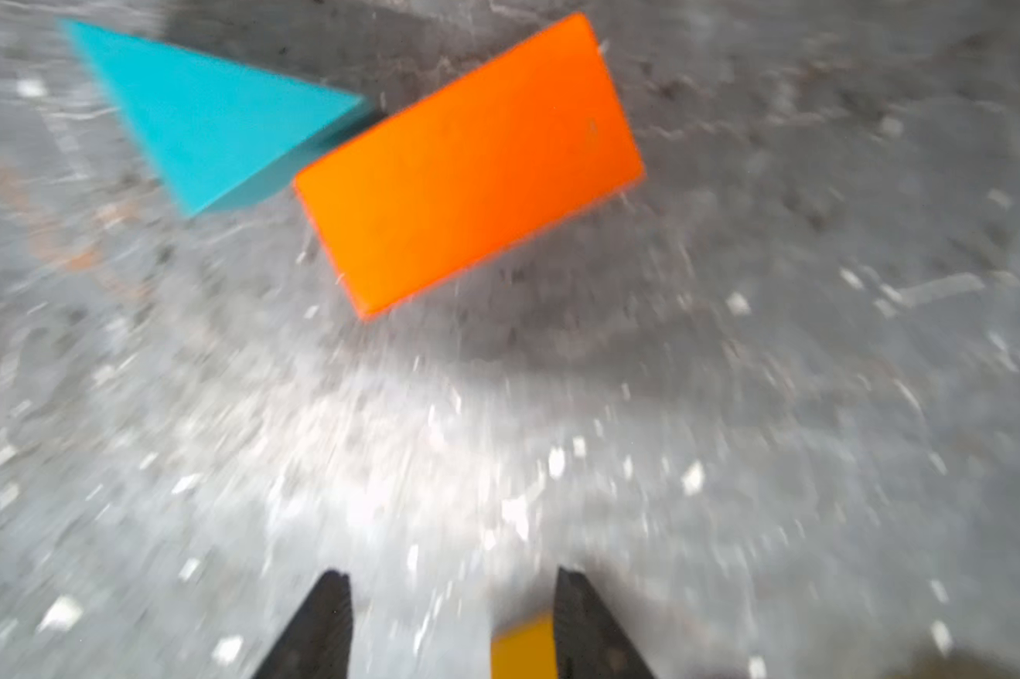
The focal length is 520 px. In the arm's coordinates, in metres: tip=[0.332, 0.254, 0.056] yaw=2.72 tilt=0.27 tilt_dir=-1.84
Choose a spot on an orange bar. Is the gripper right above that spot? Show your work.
Orange bar: pixel (514, 147)
Where the gripper would land: (475, 465)
Offset right in the picture ~ 0.007 m
Offset up in the picture ~ 0.075 m
Picture right, in the arm's axes = (cos(yaw), sin(yaw)) = (cos(2.72), sin(2.72)) = (-0.912, 0.409)
Picture up, in the arm's axes = (-sin(yaw), cos(yaw)) = (-0.409, -0.912)
Move = offset right * picture right + offset up * picture up = 0.007 * (-0.912, 0.409) + 0.075 * (-0.409, -0.912) = (-0.037, -0.066) m
Goal = tip + move = (0.332, 0.254) + (-0.037, -0.066) = (0.295, 0.188) m
Length of the move = sqrt((-0.037)**2 + (-0.066)**2) = 0.076 m
Lined up (within 0.02 m)? 0.076 >= 0.02, so no
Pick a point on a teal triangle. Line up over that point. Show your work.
Teal triangle: pixel (231, 127)
Where the gripper would land: (475, 465)
Offset right in the picture ~ -0.045 m
Offset up in the picture ~ 0.078 m
Picture right, in the arm's axes = (cos(yaw), sin(yaw)) = (cos(2.72), sin(2.72)) = (-0.912, 0.409)
Picture up, in the arm's axes = (-sin(yaw), cos(yaw)) = (-0.409, -0.912)
Move = offset right * picture right + offset up * picture up = -0.045 * (-0.912, 0.409) + 0.078 * (-0.409, -0.912) = (0.009, -0.090) m
Goal = tip + move = (0.332, 0.254) + (0.009, -0.090) = (0.341, 0.164) m
Length of the move = sqrt(0.009**2 + (-0.090)**2) = 0.090 m
Lined up before moving (within 0.02 m)? 0.090 >= 0.02, so no
